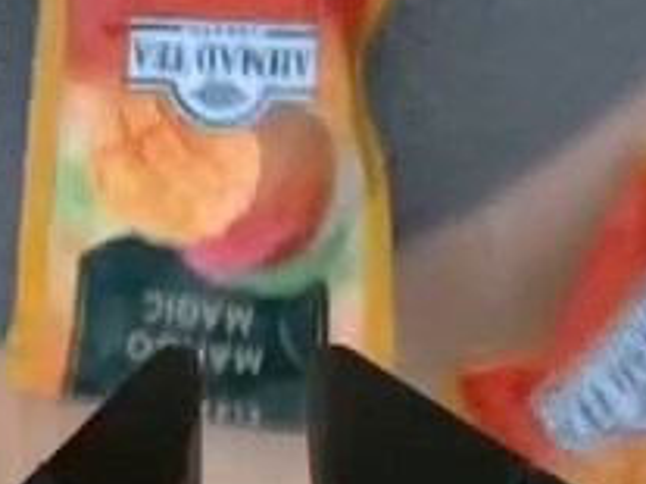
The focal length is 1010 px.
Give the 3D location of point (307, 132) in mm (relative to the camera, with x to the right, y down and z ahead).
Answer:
(-3, -17, 161)

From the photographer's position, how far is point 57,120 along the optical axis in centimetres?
16.5

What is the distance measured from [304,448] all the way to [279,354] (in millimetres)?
22

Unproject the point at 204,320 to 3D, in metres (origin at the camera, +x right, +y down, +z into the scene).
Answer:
(-0.020, 0.013, 0.164)

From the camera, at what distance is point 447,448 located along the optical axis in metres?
0.082

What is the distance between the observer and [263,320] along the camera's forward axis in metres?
0.162

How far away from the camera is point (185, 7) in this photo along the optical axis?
0.531 ft

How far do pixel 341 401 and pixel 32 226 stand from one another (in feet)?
0.300

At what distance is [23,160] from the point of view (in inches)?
6.62

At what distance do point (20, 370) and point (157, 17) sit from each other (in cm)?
6.4

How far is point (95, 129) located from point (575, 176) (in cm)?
7.9

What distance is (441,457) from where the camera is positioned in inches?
3.15

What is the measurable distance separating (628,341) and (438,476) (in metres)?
0.095

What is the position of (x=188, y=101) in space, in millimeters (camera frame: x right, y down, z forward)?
(-22, -23, 162)

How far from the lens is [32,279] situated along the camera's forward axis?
0.167 metres

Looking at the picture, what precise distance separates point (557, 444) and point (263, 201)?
2.28 inches

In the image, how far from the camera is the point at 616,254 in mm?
166

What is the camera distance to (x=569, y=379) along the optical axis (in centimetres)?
16.2
